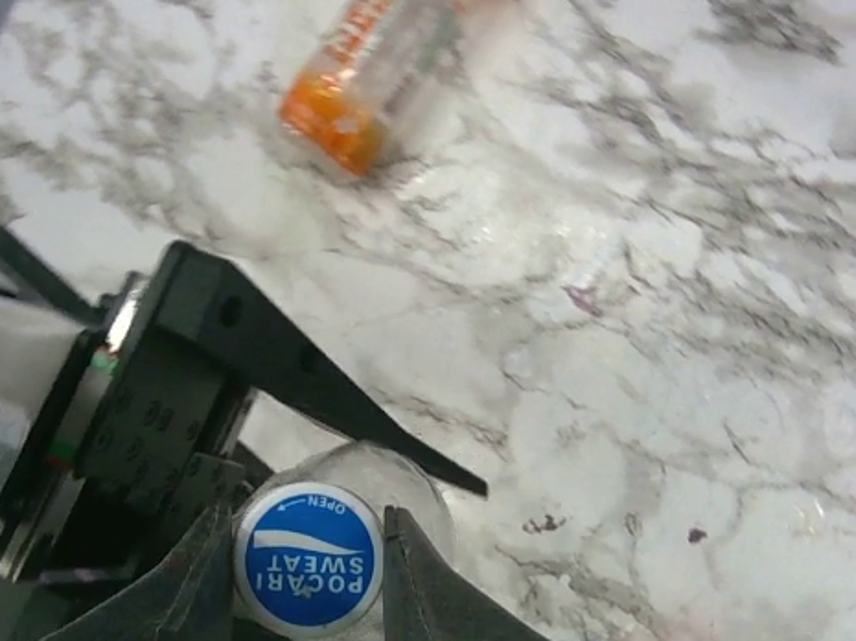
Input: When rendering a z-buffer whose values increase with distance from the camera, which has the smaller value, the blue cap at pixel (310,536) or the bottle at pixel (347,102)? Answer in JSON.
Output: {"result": "the blue cap"}
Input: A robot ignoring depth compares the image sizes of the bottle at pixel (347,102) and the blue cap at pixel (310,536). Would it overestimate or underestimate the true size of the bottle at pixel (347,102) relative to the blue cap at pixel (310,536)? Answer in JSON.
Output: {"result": "underestimate"}
